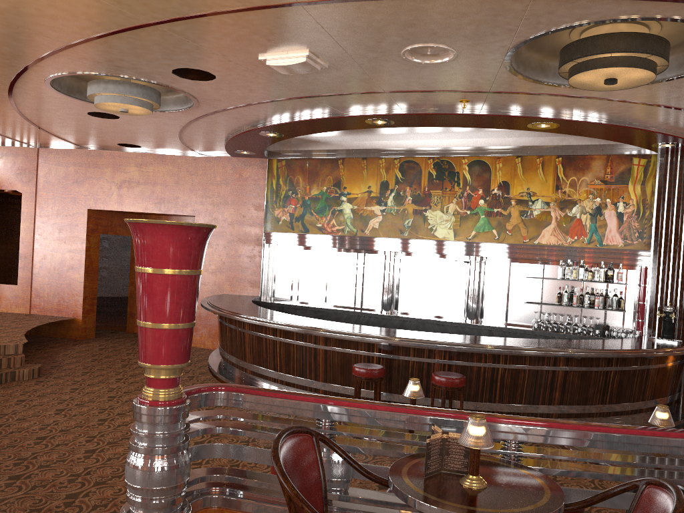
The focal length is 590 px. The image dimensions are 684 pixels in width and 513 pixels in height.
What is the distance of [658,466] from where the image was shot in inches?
97.3

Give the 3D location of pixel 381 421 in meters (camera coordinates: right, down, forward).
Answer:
(0.18, 0.69, 2.62)

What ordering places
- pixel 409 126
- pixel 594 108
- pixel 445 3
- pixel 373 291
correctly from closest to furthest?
pixel 445 3, pixel 594 108, pixel 409 126, pixel 373 291

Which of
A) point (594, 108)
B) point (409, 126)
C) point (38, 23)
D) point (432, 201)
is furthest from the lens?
point (432, 201)

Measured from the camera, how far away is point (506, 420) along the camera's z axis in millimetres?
2539

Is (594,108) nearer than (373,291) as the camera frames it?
Yes

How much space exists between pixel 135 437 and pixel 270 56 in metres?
3.66

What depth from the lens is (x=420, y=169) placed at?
956 centimetres

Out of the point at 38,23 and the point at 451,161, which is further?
the point at 451,161

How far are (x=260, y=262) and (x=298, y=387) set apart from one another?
3930 millimetres

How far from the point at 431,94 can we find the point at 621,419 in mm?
4393

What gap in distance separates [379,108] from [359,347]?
2.74 meters

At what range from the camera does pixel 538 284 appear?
8.98 m

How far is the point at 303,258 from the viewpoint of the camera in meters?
10.7

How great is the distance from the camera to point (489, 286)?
929 cm

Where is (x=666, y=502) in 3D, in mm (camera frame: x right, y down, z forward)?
(1099, 806, 2007)

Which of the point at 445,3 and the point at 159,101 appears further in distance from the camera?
the point at 159,101

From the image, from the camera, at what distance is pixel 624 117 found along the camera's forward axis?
255 inches

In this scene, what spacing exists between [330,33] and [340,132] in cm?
478

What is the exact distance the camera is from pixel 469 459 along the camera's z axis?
2.26m

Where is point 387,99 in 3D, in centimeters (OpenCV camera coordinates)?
(49, -177, 634)

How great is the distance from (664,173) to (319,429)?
23.7 feet

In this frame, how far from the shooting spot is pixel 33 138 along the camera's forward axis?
34.3 feet
